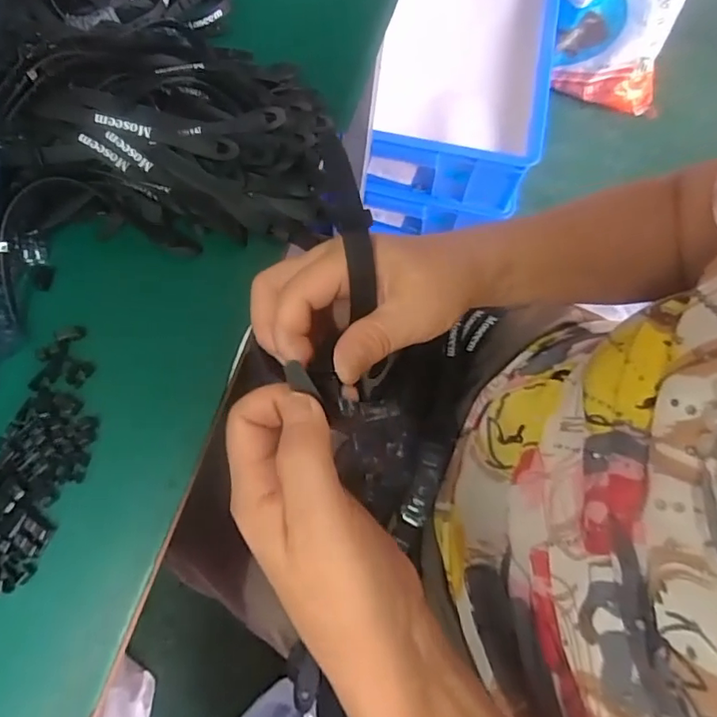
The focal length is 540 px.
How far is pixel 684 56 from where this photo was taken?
1463 millimetres

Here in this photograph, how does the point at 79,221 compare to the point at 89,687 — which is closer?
the point at 89,687

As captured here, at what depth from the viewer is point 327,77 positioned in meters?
0.44

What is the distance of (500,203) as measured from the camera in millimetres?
956

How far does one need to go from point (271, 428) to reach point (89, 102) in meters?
0.28

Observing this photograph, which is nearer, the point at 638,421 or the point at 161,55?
the point at 638,421

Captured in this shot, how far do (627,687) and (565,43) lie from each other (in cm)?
143.1

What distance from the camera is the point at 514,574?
361 millimetres

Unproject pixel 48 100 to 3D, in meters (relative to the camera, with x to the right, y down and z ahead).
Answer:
(-0.221, -0.183, 0.327)

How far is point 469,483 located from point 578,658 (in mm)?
126

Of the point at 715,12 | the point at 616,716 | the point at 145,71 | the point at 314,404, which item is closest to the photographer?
the point at 314,404

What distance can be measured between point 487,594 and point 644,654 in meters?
0.14

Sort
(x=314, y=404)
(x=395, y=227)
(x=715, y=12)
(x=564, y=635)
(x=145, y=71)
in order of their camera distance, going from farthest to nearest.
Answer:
1. (x=715, y=12)
2. (x=395, y=227)
3. (x=145, y=71)
4. (x=564, y=635)
5. (x=314, y=404)

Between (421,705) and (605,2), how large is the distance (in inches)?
56.62

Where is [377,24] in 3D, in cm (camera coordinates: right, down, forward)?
(1.8, -31.8, 46.7)

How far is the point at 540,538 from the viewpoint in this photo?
0.35 metres

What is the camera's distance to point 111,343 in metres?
0.35

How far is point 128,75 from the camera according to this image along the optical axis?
35.7 centimetres

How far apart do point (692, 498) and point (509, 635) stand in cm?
18.0

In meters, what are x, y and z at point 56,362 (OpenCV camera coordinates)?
(-0.200, 0.000, 0.336)

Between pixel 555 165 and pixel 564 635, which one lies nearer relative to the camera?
pixel 564 635

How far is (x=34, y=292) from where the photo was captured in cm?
35.3

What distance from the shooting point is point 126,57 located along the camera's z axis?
368 millimetres
